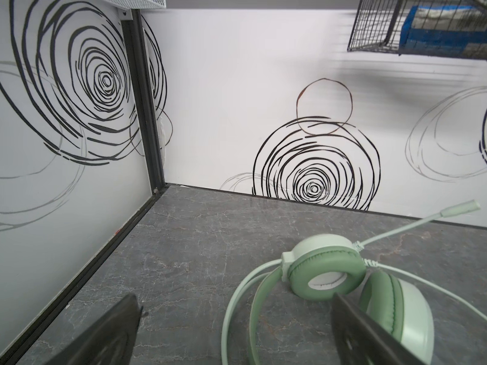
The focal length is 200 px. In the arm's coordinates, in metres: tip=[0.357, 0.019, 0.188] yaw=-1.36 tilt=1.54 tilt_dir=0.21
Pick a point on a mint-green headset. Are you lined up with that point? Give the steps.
Mint-green headset: at (324, 266)
Where the gripper would land if lowered straight down: below the picture
Error right in the picture ≈ 0.116 m
Error up in the picture ≈ 0.116 m
Picture right, in the arm's axes = (cos(yaw), sin(yaw)) = (cos(-1.36), sin(-1.36)) = (0.209, -0.978)
Picture up, in the arm's axes = (-sin(yaw), cos(yaw)) = (0.978, 0.209)
Move = error right * picture right + error up * picture up = 0.116 * (0.209, -0.978) + 0.116 * (0.978, 0.209) = (0.138, -0.089) m
New position = tip + move = (0.357, 0.019) + (0.138, -0.089) = (0.495, -0.070) m
Length of the move = sqrt(0.138^2 + (-0.089)^2) = 0.164 m
Lined up (within 0.02 m)? 0.164 >= 0.02, so no
